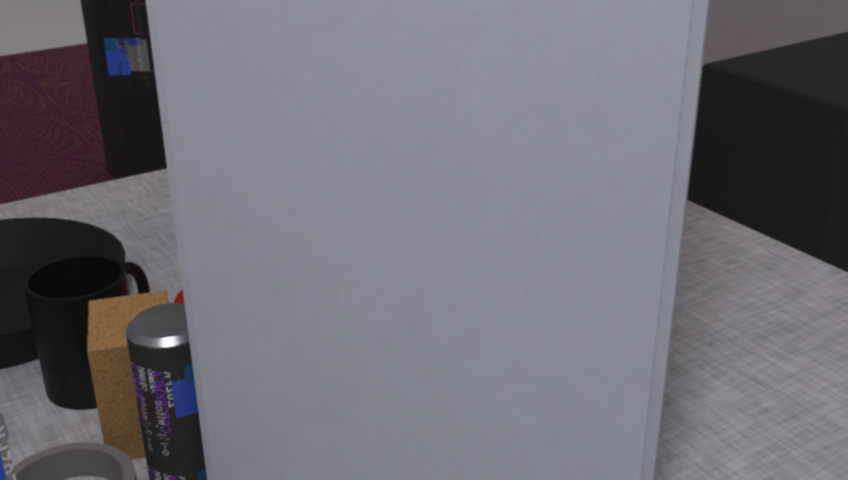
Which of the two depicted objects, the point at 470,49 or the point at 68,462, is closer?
the point at 470,49

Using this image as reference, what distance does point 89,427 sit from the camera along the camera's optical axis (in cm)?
77.0

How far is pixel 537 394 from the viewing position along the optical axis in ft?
1.804

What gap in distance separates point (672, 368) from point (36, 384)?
525 mm

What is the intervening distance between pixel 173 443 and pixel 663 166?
375 mm

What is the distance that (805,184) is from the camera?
4.731 feet

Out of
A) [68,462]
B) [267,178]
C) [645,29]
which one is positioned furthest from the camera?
[68,462]

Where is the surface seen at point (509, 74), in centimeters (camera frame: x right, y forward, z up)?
(4.1, 47.7, 7.8)

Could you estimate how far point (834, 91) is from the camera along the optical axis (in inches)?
55.77

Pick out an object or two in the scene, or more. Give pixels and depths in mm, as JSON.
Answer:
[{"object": "mug", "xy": [71, 319], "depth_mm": 756}]

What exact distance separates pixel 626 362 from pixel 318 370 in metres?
0.178

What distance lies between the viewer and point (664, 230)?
0.489 m

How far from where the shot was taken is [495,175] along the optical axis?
0.501 m

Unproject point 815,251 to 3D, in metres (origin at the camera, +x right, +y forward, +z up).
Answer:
(0.567, 1.456, -0.017)

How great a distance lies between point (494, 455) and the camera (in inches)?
22.67

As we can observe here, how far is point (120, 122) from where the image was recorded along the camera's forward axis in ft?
10.661

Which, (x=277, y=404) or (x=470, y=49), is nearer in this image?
(x=470, y=49)

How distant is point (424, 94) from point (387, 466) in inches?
9.23
